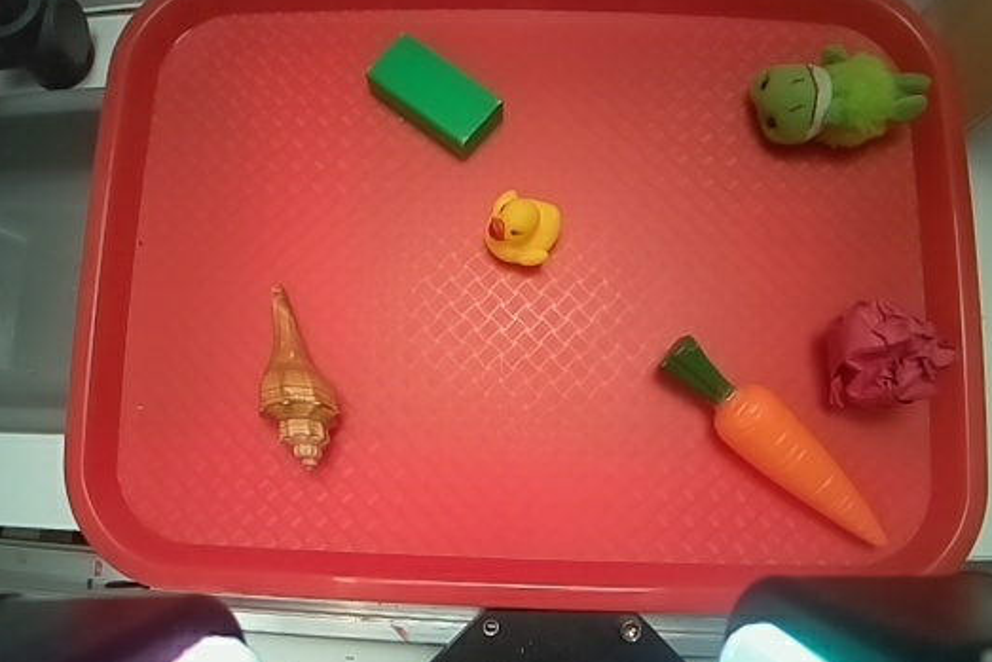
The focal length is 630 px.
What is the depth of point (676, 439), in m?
0.285
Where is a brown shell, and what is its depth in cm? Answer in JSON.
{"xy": [296, 393], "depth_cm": 27.4}
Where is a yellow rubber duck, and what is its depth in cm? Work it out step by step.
Position in the image: (524, 226)
Edge pixels: (491, 219), (555, 243)
Size in pixels = sqrt((555 - 491)^2 + (243 - 219)^2) = 68 px
Real size ≈ 3.1 cm
Depth = focal length * real size / size in pixels = 630 * 3.1 / 68 = 28.7 cm
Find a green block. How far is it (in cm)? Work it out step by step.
Position in the image: (410, 78)
Edge pixels: (414, 121), (454, 68)
Size in pixels = sqrt((454 - 414)^2 + (121 - 68)^2) = 66 px
Real size ≈ 3.2 cm
Depth = focal length * real size / size in pixels = 630 * 3.2 / 66 = 30.5 cm
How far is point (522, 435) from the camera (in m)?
0.289
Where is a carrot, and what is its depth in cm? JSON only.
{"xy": [755, 422], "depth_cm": 25.9}
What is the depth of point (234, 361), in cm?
30.0
